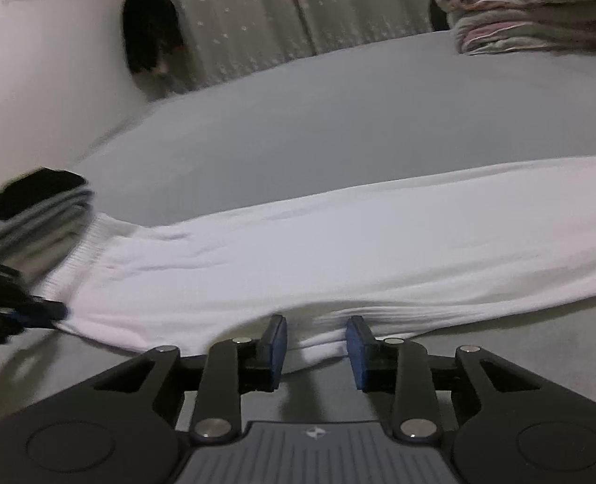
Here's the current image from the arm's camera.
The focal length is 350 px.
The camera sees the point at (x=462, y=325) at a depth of 147 millimetres.
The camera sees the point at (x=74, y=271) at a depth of 301 millimetres.
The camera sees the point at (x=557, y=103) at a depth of 305 millimetres.
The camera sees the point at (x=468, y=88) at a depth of 419 millimetres.
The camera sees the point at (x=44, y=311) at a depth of 236 millimetres.
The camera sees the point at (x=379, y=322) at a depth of 157 millimetres.
